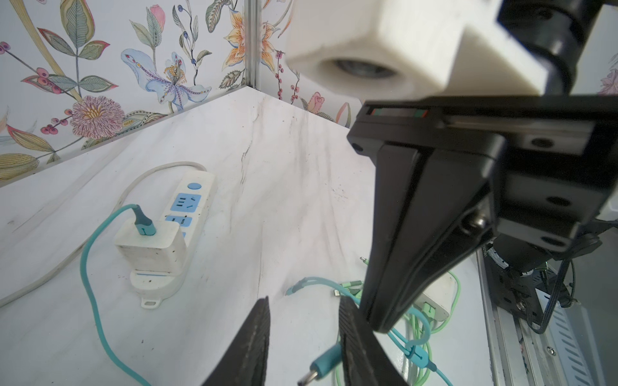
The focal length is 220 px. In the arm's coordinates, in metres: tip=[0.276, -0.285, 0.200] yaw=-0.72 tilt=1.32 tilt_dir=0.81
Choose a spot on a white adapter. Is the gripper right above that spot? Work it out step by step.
White adapter: pixel (159, 253)
Where the gripper would land: (306, 310)
Gap right in the image ~ -0.132 m
Gap up in the image ~ 0.085 m
Image right, in the arm's axes = (cos(yaw), sin(yaw)) = (cos(-0.72), sin(-0.72)) = (0.752, -0.659)
Image up, in the arm's axes = (-sin(yaw), cos(yaw)) = (0.659, 0.752)
Move = gap right * image right + gap up * image up = -0.132 * (0.752, -0.659) + 0.085 * (0.659, 0.752) = (-0.043, 0.151) m
New position = tip + move = (0.276, -0.285) + (-0.043, 0.151) = (0.233, -0.134) m
Distance to move = sqrt((-0.043)**2 + 0.151**2) = 0.157 m
Lined up (within 0.02 m)? 0.157 >= 0.02, so no
